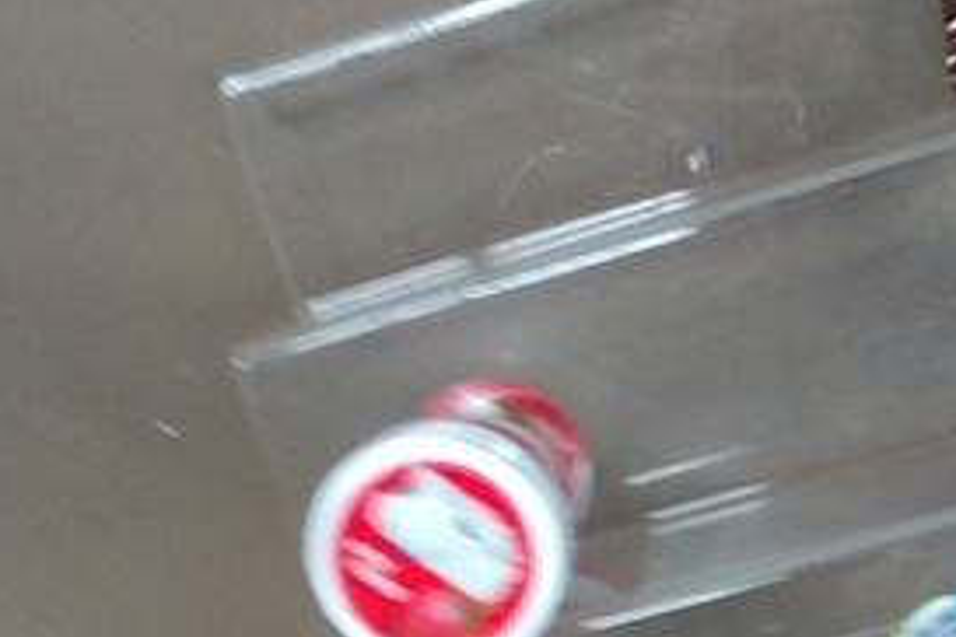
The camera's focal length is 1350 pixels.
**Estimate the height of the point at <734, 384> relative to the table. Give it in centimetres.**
about 0.0 centimetres

